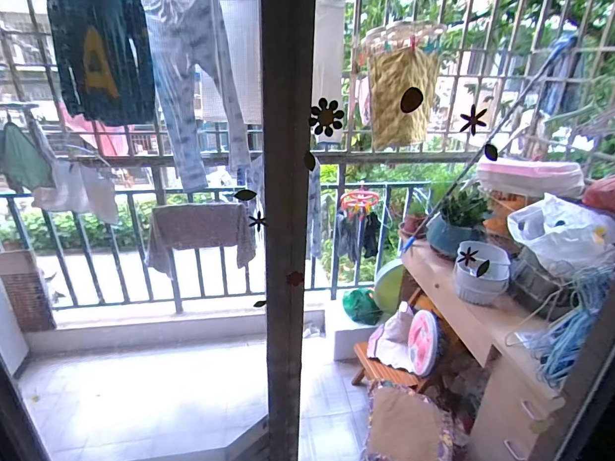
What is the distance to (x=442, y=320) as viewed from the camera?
1703 mm

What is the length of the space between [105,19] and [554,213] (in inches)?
75.54

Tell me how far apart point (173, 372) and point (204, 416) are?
0.384 meters

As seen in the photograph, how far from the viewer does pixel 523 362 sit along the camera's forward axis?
1092 millimetres

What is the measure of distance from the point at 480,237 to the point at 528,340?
0.544 meters

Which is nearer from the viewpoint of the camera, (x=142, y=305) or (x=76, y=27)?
(x=76, y=27)

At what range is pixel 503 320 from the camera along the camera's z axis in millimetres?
1280

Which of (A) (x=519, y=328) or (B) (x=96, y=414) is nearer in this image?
(A) (x=519, y=328)

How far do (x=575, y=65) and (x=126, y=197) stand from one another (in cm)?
237.8

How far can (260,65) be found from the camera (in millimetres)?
1601

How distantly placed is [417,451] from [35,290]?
7.492 feet

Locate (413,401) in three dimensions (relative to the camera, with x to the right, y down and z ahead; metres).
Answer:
(0.440, 0.709, 1.453)

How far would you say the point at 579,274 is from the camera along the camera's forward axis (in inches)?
44.06

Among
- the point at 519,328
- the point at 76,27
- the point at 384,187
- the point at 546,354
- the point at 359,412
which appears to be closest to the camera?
the point at 546,354

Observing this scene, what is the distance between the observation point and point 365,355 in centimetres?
174.4

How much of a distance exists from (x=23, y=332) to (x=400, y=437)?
2.203m

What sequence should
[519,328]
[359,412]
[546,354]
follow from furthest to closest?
1. [359,412]
2. [519,328]
3. [546,354]

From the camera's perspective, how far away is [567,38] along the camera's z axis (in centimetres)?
173.7

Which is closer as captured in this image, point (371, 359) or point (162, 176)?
point (371, 359)

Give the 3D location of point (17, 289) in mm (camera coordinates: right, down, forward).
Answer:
(-1741, 355, 2105)

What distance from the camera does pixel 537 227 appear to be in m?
1.281

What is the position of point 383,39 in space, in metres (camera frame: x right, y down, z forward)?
(0.343, -0.862, 1.583)

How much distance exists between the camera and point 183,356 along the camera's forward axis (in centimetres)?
224.1
